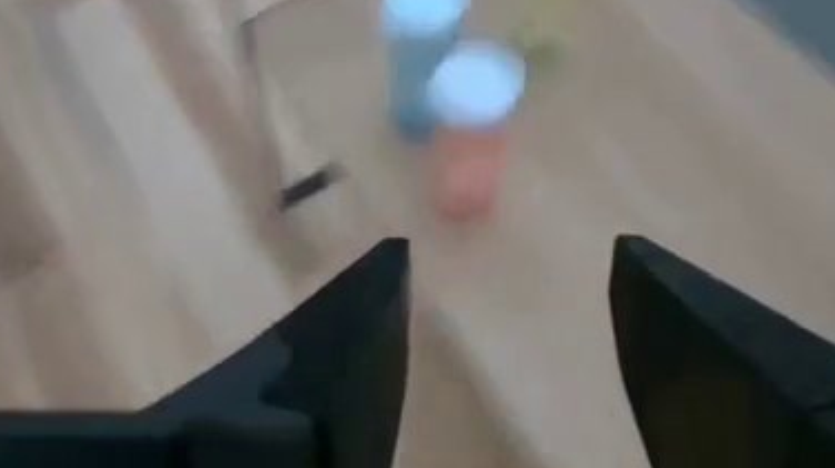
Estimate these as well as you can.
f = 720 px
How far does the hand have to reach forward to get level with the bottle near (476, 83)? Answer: approx. 11.4 centimeters
